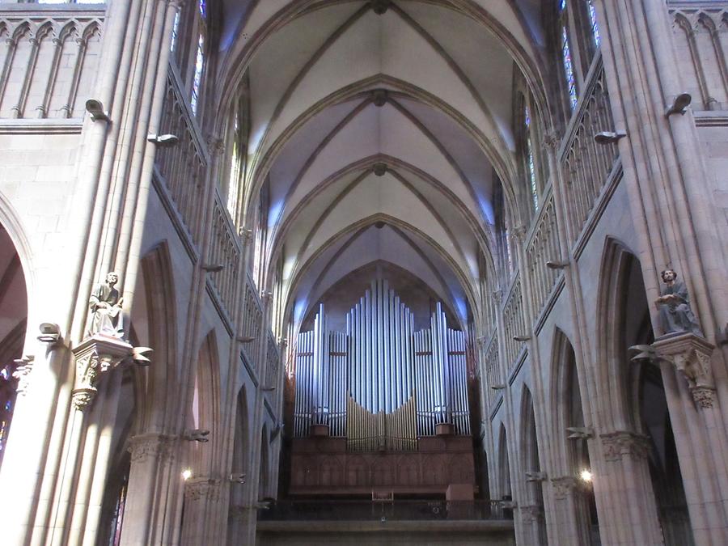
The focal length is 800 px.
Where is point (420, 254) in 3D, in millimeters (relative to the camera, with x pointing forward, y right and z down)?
(33688, 2366, -783)

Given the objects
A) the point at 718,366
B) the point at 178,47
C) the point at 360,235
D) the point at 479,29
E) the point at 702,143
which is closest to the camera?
the point at 718,366

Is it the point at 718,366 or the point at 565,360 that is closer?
the point at 718,366

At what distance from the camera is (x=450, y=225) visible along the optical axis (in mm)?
29953

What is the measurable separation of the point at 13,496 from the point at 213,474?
9604 millimetres

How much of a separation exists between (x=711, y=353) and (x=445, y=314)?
80.7ft

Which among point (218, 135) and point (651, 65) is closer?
point (651, 65)

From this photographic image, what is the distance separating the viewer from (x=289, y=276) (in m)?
30.6

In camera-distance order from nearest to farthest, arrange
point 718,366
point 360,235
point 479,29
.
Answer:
point 718,366 < point 479,29 < point 360,235

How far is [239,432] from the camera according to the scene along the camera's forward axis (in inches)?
895

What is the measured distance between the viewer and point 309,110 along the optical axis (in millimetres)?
23766

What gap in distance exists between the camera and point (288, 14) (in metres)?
20.0

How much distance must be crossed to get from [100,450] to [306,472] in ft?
67.6

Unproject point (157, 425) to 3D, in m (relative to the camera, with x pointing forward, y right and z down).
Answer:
(14.30, -3.69, 2.72)

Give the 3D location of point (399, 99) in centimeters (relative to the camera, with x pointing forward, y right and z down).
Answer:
(2558, 112, -553)

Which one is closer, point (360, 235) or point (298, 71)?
point (298, 71)

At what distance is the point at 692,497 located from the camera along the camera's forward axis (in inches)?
389

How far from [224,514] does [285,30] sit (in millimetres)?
12755

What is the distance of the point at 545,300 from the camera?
19.5 meters

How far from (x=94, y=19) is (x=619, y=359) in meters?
11.2

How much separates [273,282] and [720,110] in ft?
58.8

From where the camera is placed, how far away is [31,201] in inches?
473

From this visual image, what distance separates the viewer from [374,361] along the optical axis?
33.3 m
